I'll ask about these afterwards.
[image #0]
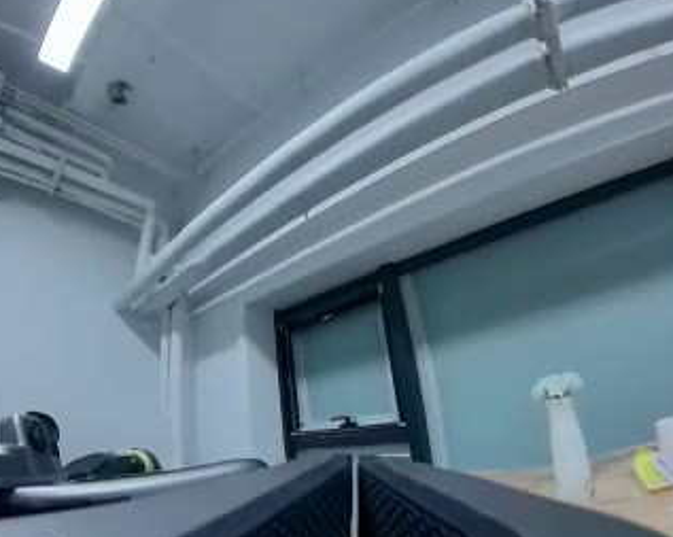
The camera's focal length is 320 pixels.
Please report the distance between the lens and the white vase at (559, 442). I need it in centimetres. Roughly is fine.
62
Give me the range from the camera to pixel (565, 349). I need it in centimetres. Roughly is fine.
113
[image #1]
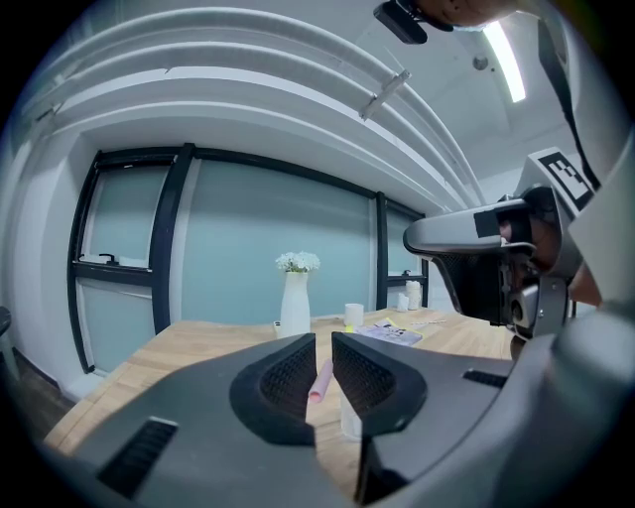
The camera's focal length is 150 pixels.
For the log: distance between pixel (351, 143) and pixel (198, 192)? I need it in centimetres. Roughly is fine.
112
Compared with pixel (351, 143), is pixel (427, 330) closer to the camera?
Yes.
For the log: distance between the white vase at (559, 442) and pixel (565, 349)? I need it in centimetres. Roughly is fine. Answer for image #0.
66
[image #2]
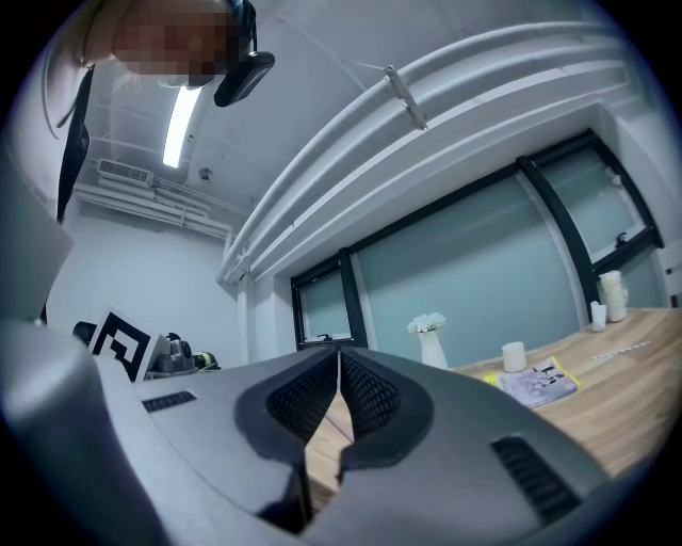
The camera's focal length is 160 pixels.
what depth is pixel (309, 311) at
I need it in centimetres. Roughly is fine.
185
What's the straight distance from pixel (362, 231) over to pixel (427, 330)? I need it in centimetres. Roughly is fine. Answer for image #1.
99
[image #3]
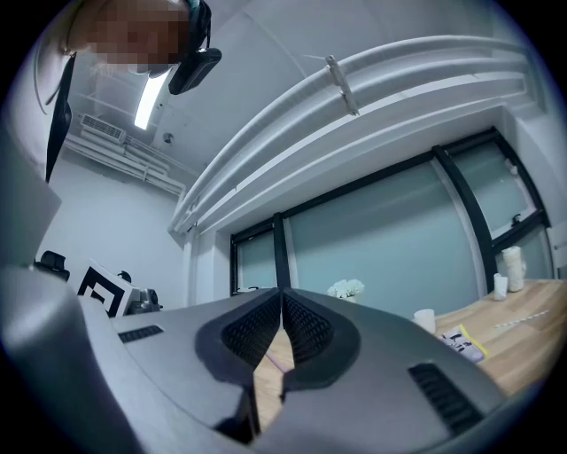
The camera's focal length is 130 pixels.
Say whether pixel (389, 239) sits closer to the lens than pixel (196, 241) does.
Yes.
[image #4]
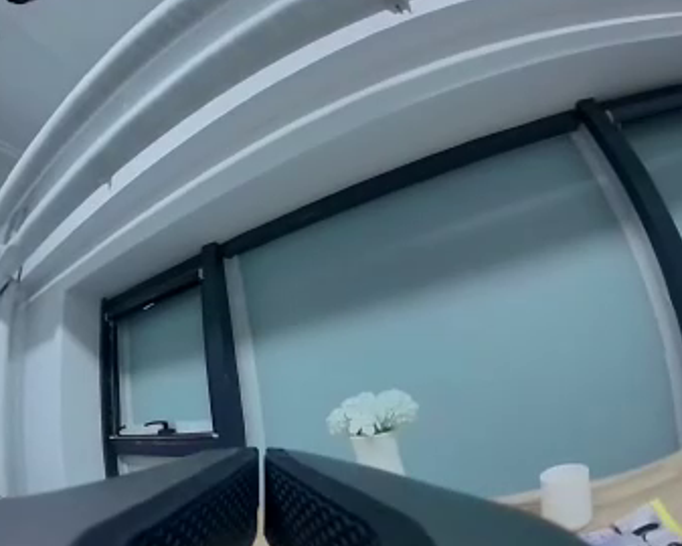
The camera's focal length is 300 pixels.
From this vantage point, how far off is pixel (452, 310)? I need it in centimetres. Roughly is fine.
102
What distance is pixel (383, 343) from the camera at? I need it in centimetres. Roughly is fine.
105
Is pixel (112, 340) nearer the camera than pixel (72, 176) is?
No.
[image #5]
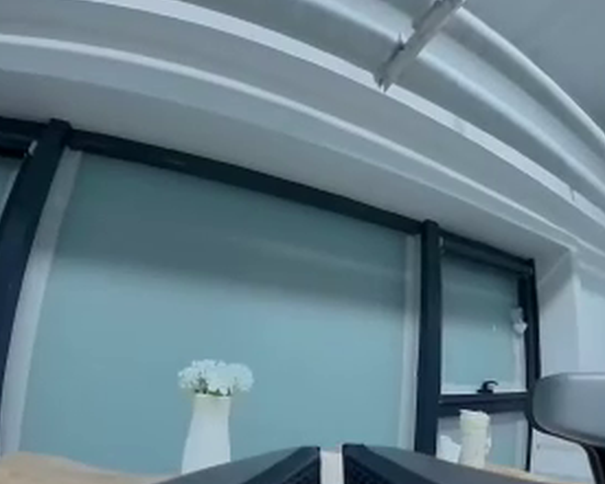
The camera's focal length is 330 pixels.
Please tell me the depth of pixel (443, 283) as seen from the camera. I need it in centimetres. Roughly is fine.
157
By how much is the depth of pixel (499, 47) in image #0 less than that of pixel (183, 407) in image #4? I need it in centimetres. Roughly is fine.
36
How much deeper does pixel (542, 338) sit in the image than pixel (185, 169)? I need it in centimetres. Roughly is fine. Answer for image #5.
37
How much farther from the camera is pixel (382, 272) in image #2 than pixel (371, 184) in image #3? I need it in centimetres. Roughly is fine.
32
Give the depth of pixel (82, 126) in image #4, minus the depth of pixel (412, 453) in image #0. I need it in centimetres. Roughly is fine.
-57
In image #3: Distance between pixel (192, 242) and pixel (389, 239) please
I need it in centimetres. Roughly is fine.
257
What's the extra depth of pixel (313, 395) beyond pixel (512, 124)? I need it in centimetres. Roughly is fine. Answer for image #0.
75
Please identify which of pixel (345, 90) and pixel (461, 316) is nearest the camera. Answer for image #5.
pixel (345, 90)
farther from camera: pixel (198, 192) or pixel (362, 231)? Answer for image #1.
pixel (362, 231)
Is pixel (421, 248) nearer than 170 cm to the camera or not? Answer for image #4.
Yes.
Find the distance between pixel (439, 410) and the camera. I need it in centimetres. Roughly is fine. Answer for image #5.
128
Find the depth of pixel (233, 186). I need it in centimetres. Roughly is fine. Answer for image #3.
126
